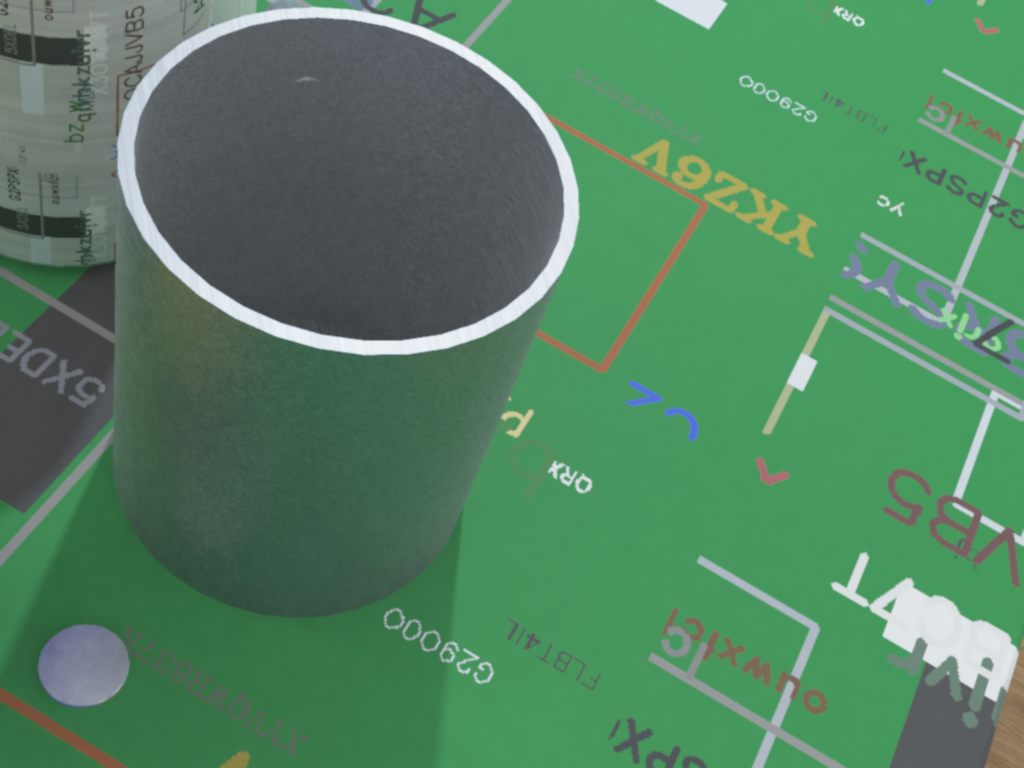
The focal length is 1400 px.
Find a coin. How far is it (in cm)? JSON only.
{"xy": [83, 666], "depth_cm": 31.9}
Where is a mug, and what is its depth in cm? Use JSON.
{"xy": [333, 237], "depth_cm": 35.9}
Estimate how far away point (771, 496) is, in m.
0.40
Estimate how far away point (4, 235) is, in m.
0.37
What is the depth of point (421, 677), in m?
0.34
